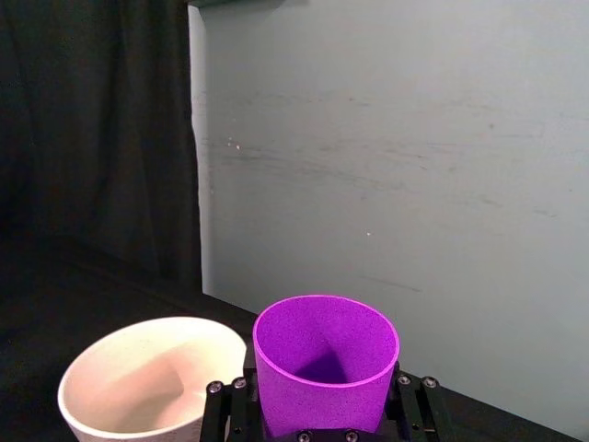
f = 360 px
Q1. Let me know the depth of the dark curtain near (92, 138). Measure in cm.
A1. Roughly 75.9 cm from the viewpoint.

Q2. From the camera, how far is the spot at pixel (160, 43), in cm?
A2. That's 76.4 cm.

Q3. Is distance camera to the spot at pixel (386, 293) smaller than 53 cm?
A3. No

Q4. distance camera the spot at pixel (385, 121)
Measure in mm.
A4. Somewhere near 635 mm.

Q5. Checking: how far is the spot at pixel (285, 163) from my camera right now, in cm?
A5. 76.5 cm.

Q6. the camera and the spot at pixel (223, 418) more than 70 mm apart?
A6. Yes

